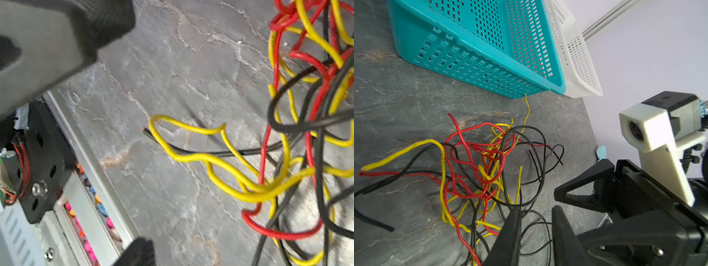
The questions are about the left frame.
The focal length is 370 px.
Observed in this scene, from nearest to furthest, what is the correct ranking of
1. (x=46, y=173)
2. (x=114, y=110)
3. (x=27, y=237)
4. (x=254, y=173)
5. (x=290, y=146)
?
(x=290, y=146), (x=254, y=173), (x=114, y=110), (x=46, y=173), (x=27, y=237)

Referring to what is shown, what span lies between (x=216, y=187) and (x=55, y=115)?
0.192m

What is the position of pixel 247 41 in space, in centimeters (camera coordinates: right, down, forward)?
(4.5, -5.4, 22.8)

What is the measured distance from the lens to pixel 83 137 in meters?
0.347

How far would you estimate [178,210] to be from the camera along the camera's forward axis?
270 millimetres

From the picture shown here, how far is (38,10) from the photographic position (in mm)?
91

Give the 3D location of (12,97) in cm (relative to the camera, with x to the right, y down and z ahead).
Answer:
(-4.0, -1.0, 10.5)

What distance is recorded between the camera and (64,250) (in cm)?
35.4

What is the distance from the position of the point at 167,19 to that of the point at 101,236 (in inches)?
6.49

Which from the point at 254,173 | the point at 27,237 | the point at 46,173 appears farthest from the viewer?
the point at 27,237

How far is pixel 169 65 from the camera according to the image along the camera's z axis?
27.6 centimetres

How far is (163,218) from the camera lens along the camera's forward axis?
0.916 ft

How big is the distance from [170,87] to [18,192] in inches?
7.33

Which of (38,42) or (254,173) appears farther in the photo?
(254,173)

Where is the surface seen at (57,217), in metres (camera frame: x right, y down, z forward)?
(-0.096, 0.062, 0.371)

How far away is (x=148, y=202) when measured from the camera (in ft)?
0.952

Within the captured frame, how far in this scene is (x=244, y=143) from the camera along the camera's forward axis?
23.2 cm

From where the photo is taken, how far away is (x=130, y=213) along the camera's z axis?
30.3cm

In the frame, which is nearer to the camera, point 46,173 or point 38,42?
point 38,42

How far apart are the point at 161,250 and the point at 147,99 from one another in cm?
9.7

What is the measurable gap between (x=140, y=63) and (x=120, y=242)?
129 millimetres

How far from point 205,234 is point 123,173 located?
87 mm
